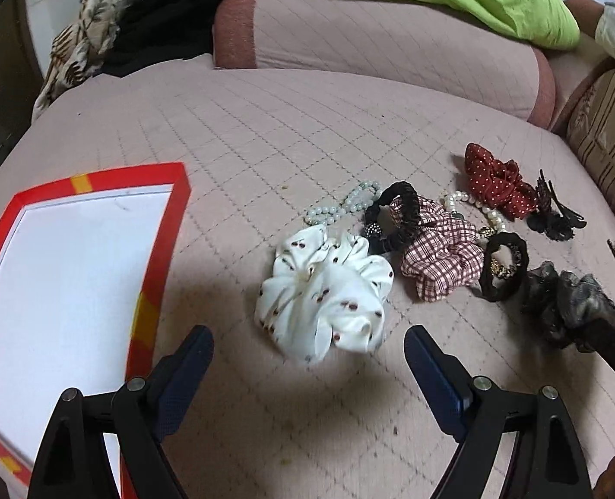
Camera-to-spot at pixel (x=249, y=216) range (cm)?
That's 19.7 centimetres.

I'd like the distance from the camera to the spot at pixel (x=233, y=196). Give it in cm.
Depth: 20.7 centimetres.

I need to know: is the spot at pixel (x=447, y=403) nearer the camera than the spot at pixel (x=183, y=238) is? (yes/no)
Yes

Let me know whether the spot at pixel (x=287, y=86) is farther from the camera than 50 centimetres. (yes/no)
No

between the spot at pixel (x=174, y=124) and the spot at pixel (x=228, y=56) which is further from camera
It's the spot at pixel (x=228, y=56).

